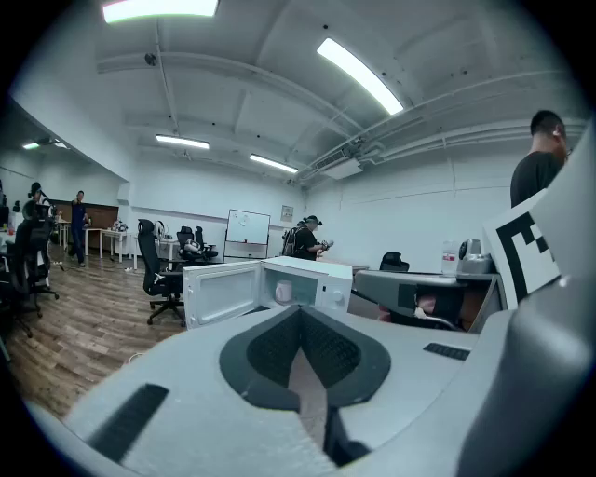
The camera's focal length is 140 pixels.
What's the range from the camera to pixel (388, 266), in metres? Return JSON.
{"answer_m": 1.794}
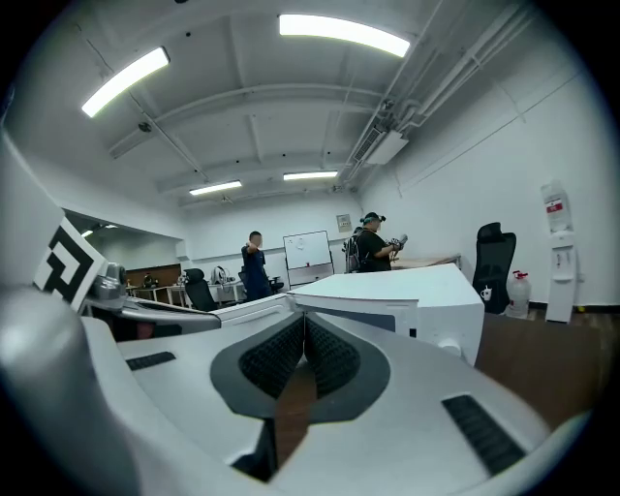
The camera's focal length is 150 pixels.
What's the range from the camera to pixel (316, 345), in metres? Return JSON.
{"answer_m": 0.088}
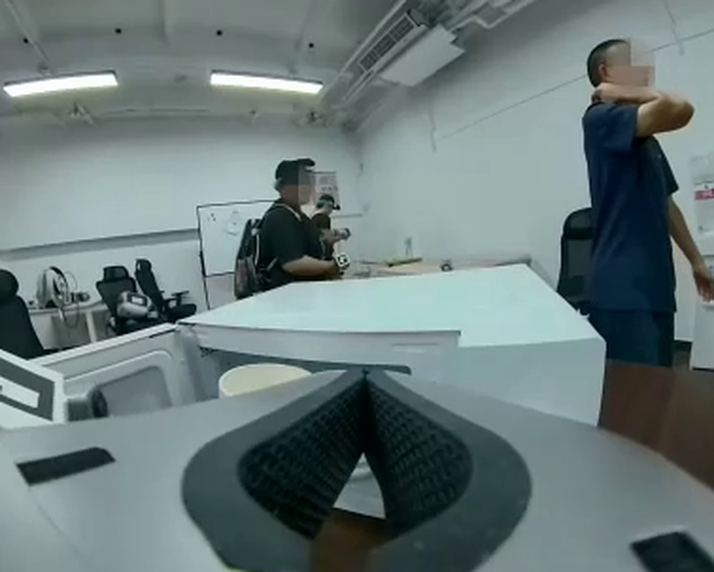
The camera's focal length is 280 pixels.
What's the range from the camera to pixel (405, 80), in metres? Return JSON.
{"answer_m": 2.872}
